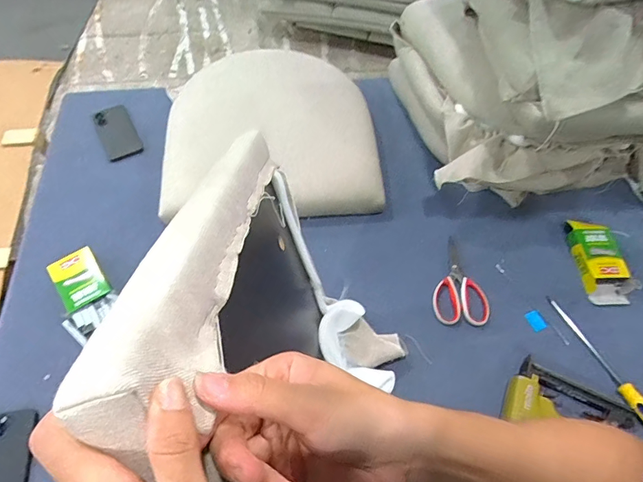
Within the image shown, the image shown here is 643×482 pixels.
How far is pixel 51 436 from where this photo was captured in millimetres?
182

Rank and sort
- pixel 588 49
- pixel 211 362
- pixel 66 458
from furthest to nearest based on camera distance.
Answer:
1. pixel 588 49
2. pixel 211 362
3. pixel 66 458

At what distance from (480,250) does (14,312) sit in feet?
2.92

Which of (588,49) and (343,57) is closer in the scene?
(588,49)

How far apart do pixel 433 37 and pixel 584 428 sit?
30.41 inches

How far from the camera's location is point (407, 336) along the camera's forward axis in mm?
720

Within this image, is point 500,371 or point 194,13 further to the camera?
point 194,13

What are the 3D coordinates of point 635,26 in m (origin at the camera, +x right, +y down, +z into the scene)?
(0.426, -0.291, 0.546)

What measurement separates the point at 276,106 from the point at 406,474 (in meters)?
0.75

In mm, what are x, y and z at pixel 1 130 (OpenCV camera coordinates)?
(-732, -253, 924)

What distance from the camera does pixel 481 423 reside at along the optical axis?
0.27 meters

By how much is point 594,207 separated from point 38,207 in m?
1.17

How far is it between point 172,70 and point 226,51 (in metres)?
0.33

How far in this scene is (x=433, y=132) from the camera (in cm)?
89.9

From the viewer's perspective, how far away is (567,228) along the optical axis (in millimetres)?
822

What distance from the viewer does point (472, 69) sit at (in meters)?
0.80

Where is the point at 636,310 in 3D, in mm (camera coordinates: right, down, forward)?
(596, 131, 764)

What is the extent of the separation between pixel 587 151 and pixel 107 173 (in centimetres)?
98.1

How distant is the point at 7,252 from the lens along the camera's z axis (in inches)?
30.92

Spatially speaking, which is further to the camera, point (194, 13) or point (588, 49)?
point (194, 13)

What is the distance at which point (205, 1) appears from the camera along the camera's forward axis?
2433mm

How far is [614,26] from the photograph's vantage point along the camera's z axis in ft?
1.79

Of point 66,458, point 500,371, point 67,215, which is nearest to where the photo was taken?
point 66,458
